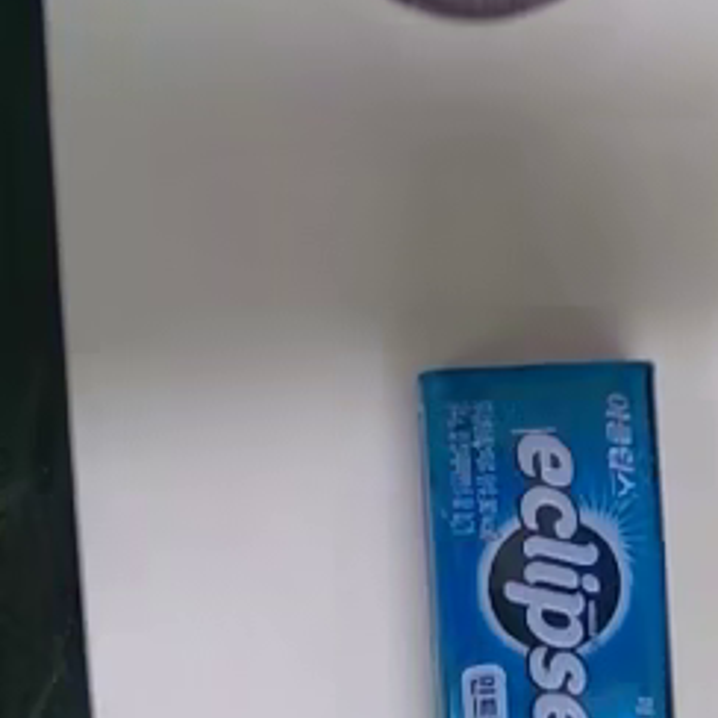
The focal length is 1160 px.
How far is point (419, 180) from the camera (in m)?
0.202
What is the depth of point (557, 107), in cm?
20.5
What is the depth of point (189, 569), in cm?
19.7
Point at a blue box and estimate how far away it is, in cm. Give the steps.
Location: (539, 454)
Endpoints: (433, 610), (665, 597)
Size in the image = sqrt((665 - 433)^2 + (610 - 597)^2) = 232 px
Real size: about 3.7 cm
Distance = focal length * real size / size in the image = 1160 * 3.7 / 232 = 18.5 cm
